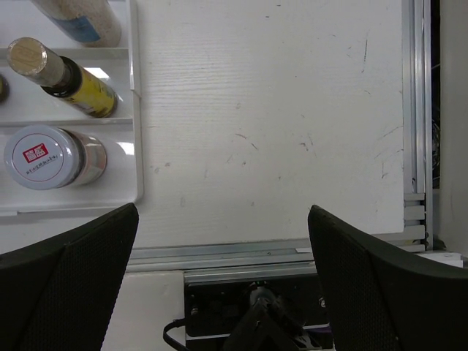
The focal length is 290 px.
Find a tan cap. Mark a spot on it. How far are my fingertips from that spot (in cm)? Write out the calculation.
Where the fingertips would meet: pixel (222, 211), depth ≈ 14.9 cm
Tan cap: pixel (30, 58), depth ≈ 20.2 cm
Forward = object depth − fingertip depth = 20.2 − 14.9 = 5.3 cm
Right of the fingertips ≈ -13.9 cm
Down from the fingertips ≈ -10.3 cm
Distance = √(forward² + right² + down²) = √(5.3² + (-13.9)² + (-10.3)²) = 18.1 cm
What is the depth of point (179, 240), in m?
0.37
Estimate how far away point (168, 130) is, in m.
0.37
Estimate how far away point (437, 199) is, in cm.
44.7
